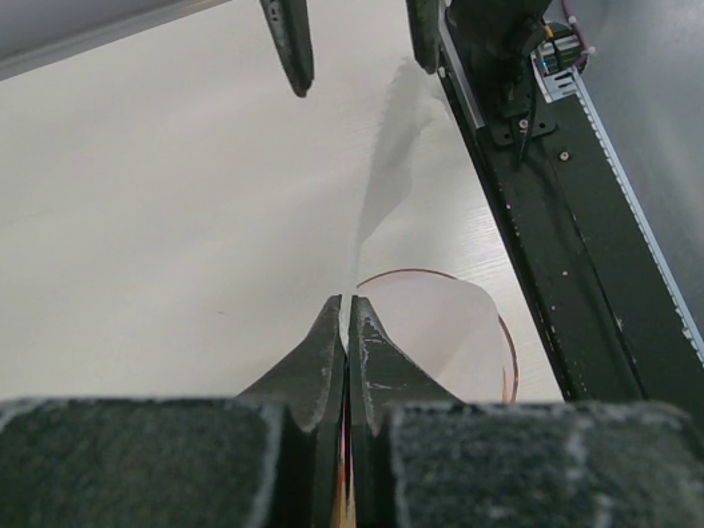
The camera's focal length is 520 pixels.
[INFO] estimated depth of pixel (193, 189) (metres): 0.621
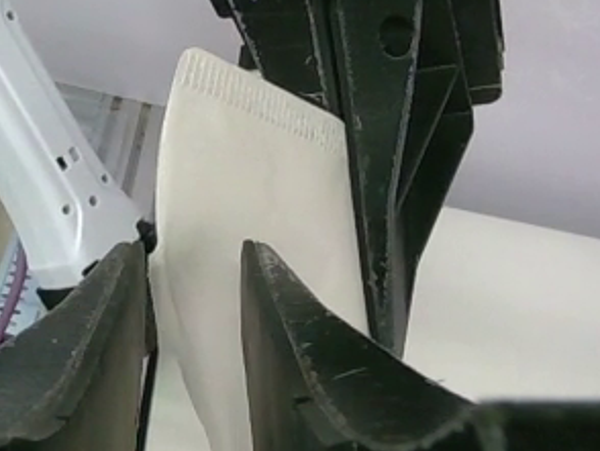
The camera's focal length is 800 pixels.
[INFO] estimated depth of pixel (66, 370) (metres): 0.085
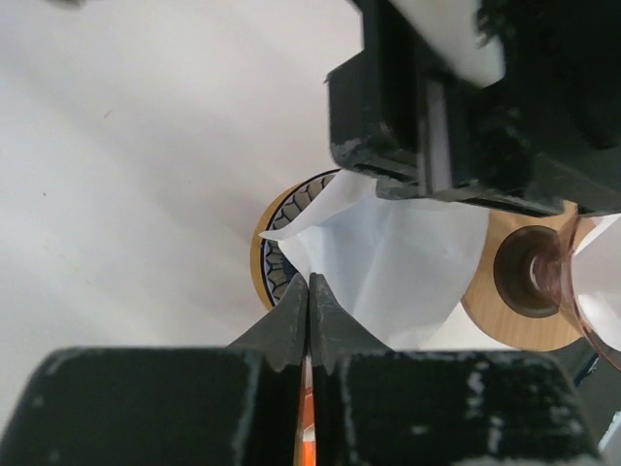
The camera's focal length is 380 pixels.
[INFO] estimated depth of pixel (42, 143) (metres): 0.395
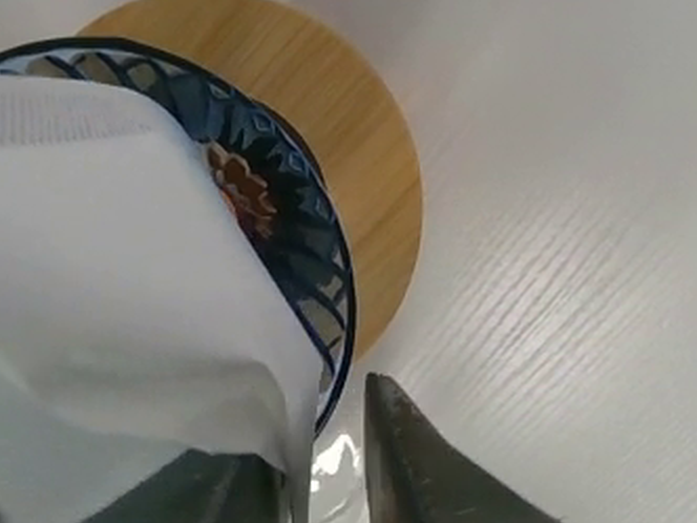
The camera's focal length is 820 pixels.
[INFO] estimated depth of pixel (584, 284) (metres): 0.366
